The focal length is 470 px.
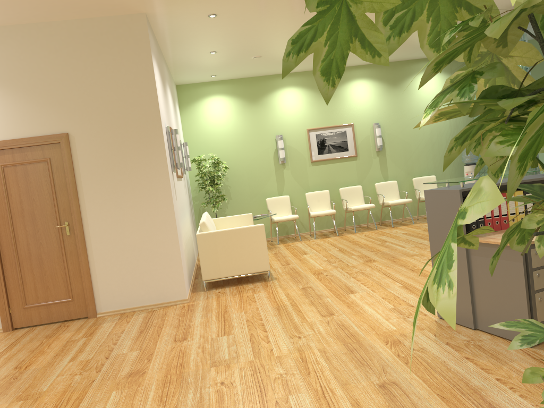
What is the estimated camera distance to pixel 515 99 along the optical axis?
347mm

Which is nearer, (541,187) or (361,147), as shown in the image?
(541,187)

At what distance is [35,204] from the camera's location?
17.3 ft

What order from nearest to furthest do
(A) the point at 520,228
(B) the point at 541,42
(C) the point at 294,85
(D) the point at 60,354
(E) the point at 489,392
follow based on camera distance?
(B) the point at 541,42 → (A) the point at 520,228 → (E) the point at 489,392 → (D) the point at 60,354 → (C) the point at 294,85

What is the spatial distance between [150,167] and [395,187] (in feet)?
19.5

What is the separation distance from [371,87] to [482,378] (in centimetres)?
788

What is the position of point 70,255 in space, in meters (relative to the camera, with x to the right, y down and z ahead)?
(-2.29, 0.58, 5.35)

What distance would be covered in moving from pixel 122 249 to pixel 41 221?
944 millimetres

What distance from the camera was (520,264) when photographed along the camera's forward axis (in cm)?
312

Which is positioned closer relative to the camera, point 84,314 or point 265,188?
point 84,314

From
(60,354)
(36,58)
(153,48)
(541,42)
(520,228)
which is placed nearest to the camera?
(541,42)

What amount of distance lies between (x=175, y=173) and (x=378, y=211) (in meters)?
5.14

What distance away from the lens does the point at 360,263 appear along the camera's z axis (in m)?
6.40

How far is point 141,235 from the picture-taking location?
5429 millimetres

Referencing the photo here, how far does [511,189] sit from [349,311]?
432cm

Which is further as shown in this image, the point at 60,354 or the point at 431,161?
the point at 431,161

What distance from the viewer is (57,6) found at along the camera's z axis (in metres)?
4.81

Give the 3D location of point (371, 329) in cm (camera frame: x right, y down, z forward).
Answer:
(82, 103, 387)

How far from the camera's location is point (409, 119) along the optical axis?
32.8 ft

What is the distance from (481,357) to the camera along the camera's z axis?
3095 millimetres

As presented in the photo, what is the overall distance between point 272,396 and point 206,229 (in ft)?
10.9

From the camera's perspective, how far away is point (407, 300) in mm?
4503

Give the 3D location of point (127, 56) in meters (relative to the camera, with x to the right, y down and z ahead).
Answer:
(-1.63, -1.67, 5.31)
